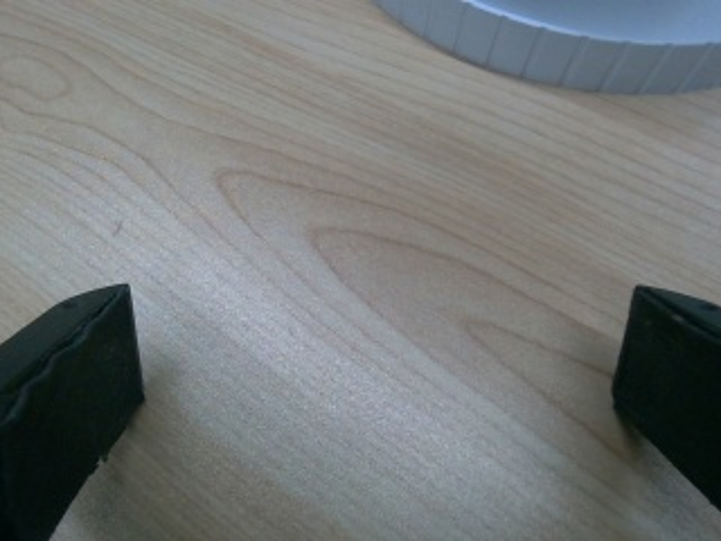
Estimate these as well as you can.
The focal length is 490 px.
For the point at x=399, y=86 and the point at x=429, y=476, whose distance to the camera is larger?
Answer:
point at x=399, y=86
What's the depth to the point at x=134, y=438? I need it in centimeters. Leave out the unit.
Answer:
8.7
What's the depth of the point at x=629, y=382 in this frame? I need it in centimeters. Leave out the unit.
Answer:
8.5
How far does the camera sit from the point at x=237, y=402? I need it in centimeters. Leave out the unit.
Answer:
9.2
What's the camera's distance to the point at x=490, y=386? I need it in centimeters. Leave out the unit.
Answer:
9.5
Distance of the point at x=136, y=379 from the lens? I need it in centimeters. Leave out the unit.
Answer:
8.0
